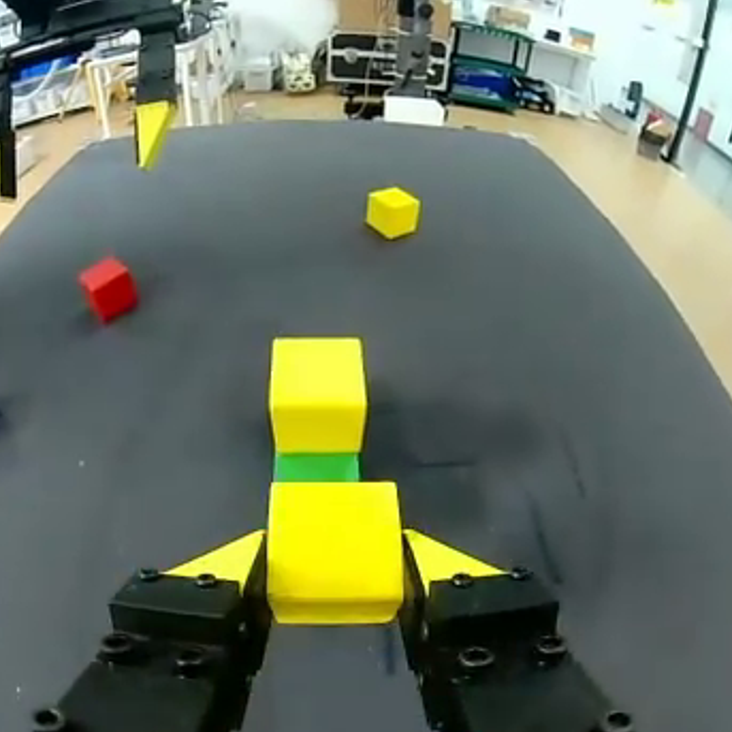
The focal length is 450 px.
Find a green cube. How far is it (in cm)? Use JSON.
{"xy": [316, 468], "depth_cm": 15.6}
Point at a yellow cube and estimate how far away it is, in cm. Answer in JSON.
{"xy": [316, 372], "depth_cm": 14.6}
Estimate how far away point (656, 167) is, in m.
2.905
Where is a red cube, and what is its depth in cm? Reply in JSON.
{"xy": [107, 282], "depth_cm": 26.9}
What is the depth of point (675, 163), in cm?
305.2
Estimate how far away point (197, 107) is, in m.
2.212
